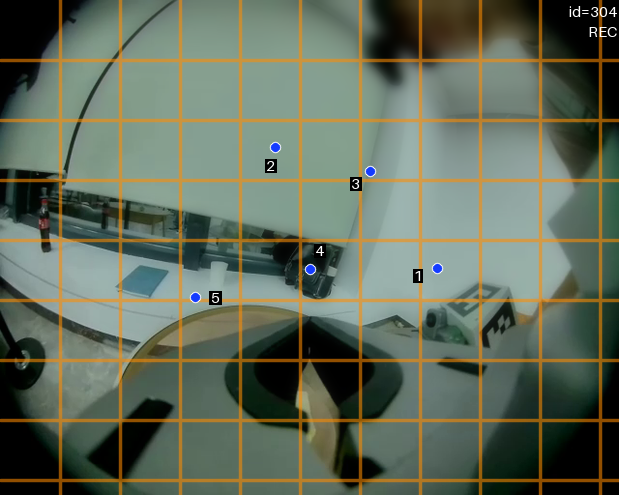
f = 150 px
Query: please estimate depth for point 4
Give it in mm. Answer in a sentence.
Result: I'd estimate 770 mm.
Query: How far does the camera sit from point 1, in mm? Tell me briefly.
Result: Roughly 1197 mm.
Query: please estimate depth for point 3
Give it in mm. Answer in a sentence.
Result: Its depth is about 925 mm.
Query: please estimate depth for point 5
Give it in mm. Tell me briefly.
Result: Roughly 457 mm from the viewpoint.
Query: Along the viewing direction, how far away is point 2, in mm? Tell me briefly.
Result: 600 mm, roughly.
